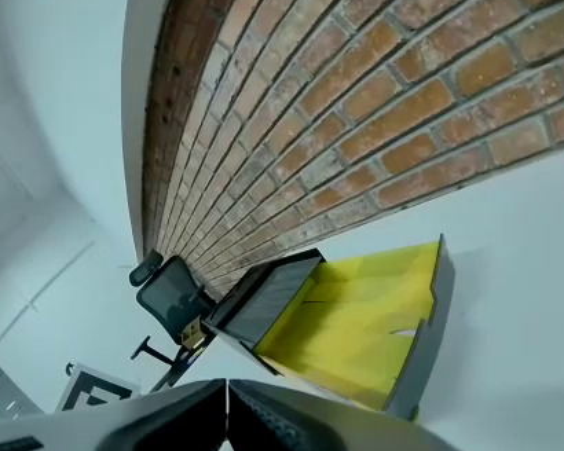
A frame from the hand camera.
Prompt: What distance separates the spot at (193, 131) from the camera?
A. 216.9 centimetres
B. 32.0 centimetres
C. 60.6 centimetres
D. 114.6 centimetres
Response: C. 60.6 centimetres

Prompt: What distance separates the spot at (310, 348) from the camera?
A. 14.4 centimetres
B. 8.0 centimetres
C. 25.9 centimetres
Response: C. 25.9 centimetres

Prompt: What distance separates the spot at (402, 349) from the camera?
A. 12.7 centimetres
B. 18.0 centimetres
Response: B. 18.0 centimetres

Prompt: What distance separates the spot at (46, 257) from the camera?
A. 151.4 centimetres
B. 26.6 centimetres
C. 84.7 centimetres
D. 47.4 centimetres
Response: A. 151.4 centimetres

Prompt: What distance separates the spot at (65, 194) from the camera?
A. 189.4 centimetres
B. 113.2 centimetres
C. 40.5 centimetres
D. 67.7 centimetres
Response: A. 189.4 centimetres

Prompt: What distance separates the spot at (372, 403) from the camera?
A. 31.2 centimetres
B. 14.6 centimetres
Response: B. 14.6 centimetres

